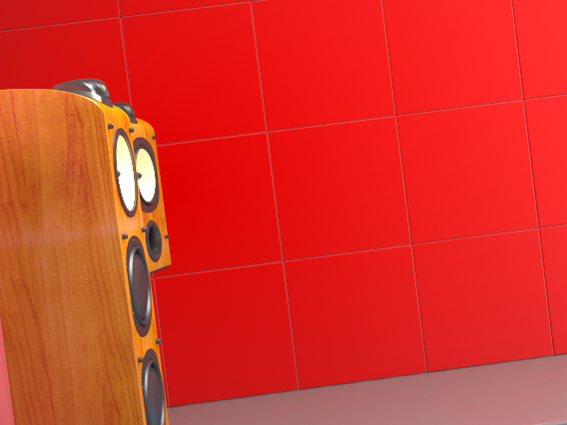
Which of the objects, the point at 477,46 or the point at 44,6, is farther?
the point at 477,46

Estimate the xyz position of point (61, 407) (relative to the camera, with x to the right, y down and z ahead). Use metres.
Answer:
(-0.38, 0.34, 1.50)

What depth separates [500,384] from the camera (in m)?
3.21

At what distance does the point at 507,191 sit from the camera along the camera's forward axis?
351 cm

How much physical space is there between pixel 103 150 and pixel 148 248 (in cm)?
62

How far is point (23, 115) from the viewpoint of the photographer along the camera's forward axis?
148 cm

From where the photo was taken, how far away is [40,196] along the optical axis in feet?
4.88

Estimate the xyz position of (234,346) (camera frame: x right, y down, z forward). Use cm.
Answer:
(-19, 51, 339)

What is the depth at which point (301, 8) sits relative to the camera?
339 centimetres

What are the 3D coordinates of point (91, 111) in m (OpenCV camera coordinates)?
(-0.33, -0.17, 1.48)

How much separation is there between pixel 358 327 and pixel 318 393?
301 mm

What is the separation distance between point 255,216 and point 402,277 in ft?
2.02

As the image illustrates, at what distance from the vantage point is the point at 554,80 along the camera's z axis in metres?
3.52

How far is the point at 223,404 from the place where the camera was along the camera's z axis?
10.9ft

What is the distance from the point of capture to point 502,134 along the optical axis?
3.50m

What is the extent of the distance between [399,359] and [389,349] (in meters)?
0.05

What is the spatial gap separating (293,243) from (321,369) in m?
0.50

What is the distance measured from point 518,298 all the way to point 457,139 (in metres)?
0.66

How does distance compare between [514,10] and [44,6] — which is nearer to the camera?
[44,6]

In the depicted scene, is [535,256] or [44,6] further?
[535,256]

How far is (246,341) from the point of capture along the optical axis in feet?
11.1
